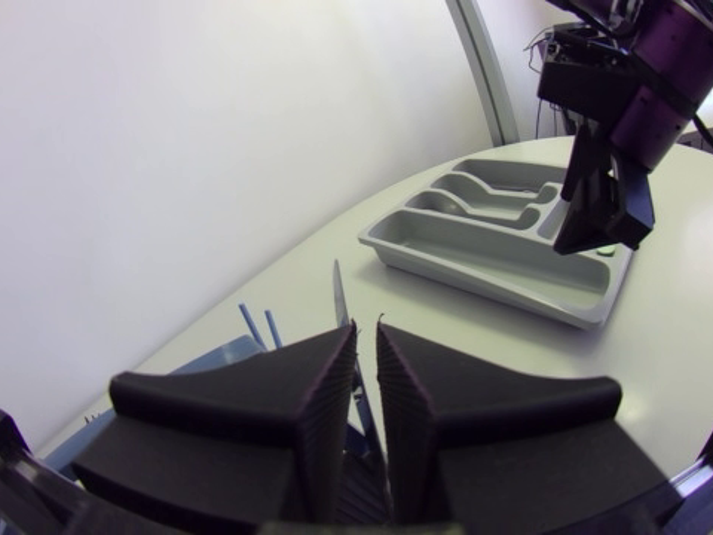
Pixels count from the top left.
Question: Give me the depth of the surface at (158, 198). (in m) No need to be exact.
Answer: 0.55

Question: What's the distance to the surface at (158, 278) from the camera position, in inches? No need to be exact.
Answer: 23

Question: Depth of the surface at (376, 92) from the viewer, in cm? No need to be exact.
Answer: 77

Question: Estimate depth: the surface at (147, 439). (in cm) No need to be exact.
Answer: 4

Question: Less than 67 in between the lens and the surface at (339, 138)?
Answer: Yes

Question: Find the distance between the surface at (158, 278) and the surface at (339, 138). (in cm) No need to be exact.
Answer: 50

